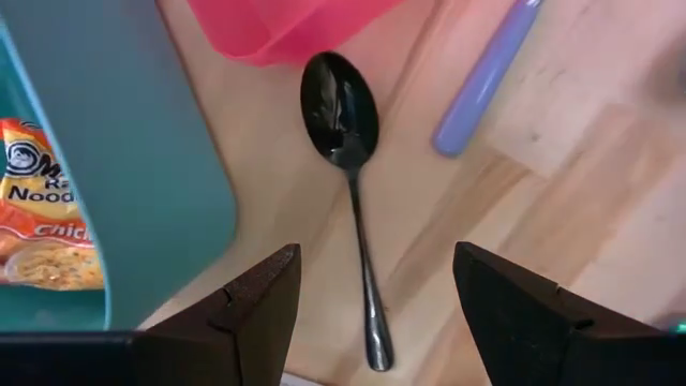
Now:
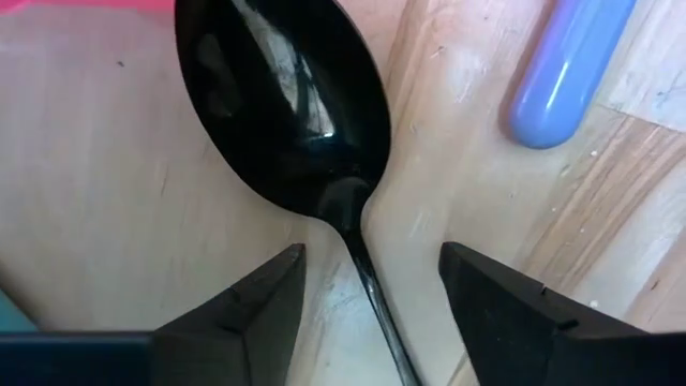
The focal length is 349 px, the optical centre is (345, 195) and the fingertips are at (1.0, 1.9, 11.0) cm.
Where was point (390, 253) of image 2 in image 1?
[369, 198]
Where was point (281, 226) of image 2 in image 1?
[320, 174]
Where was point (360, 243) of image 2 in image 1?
[355, 191]
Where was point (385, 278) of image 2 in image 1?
[365, 216]
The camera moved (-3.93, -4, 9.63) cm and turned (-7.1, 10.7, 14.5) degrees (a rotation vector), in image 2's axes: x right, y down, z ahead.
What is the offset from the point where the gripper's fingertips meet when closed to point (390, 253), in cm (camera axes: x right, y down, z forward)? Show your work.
In image 1: (369, 198)
Lens distortion: small
With the camera's turn undone = (369, 198) rotated by (7.1, -10.7, -14.5) degrees = (299, 157)
Parallax in y = 157 - 253 = -96 px
Pixels from centre = 157 - 195 = -38 px
Depth = (focal length * move down - pixels from centre * move ahead) / parallax = (349 * (-4) - (-38) * 9.63) / (-96) = (-1396 - (-365.94)) / (-96) = -1030.06 / (-96) = 10.7 cm
Right of the camera = (x - centre x) * depth / focal length = (390 - 345) * 10.7 / 349 = 1.4 cm
Down from the camera = (y - centre y) * depth / focal length = (253 - 195) * 10.7 / 349 = 1.8 cm
From the fingertips = (right, down, depth) - fingertips = (1.4, 1.8, 10.7) - (1.0, 1.9, 11.0) = (0.4, -0.1, -0.3) cm
If I closed now, would that point be between the fingertips? yes
